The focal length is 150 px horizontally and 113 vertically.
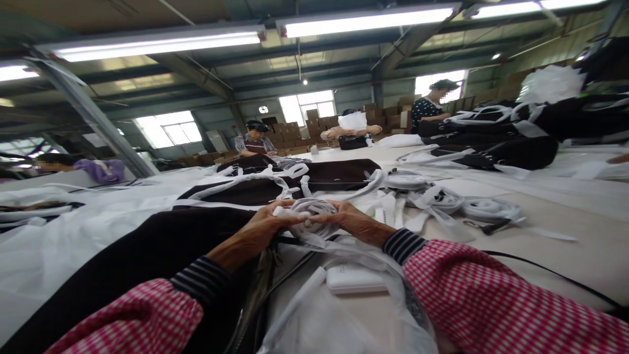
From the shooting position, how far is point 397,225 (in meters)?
0.339

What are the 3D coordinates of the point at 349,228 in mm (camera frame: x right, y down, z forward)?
(59, 121, 267)

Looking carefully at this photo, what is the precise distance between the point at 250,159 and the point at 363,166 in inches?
29.84

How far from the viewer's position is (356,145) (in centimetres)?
142.9

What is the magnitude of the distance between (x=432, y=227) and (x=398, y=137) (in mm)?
1213

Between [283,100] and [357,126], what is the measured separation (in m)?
5.186

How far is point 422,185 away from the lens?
40.2 centimetres

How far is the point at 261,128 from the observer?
160.9cm

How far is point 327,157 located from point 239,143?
3.133ft

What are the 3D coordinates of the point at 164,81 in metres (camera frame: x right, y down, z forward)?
(-4.527, -3.751, 4.592)

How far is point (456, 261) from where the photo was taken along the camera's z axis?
19.9 centimetres

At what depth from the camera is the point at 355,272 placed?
238mm

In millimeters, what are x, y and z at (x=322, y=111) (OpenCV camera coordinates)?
(235, -2891, 5248)

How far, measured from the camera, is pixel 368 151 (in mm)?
1284

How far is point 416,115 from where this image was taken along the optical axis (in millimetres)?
1639

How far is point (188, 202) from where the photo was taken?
437 millimetres

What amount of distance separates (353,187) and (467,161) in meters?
0.495

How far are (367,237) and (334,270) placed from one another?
8.7 centimetres
